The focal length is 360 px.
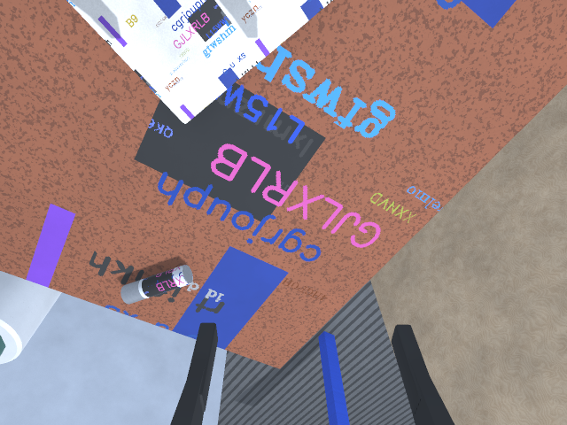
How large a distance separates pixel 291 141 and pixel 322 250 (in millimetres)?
108

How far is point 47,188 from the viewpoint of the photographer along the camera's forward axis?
11.10 inches

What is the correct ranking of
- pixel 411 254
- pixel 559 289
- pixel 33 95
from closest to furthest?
pixel 33 95, pixel 559 289, pixel 411 254

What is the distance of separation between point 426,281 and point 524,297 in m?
0.166

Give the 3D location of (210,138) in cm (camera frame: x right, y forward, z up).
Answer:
(-5.4, 26.3, 5.5)

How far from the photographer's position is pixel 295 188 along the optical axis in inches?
11.30

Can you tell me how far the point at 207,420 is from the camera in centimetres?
52.7

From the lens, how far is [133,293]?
0.323 metres

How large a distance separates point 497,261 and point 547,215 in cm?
8.6

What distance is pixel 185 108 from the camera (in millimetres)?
237

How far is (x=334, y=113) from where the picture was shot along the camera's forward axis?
0.836 ft

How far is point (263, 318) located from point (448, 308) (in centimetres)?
31.6

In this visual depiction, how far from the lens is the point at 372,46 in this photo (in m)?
0.231

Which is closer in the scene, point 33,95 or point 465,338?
point 33,95

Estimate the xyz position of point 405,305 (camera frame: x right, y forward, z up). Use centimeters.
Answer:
(21.0, 61.5, -16.0)

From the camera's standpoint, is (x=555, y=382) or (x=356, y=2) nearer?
(x=356, y=2)

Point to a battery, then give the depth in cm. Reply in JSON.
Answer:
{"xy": [157, 284], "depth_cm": 31.8}

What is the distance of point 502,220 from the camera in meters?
0.520
